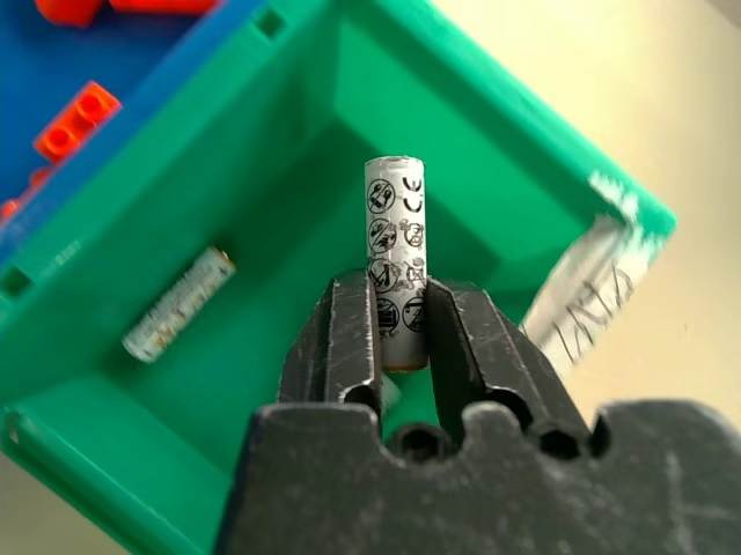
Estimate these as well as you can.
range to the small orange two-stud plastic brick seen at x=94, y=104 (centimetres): 16
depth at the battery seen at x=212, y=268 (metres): 0.17
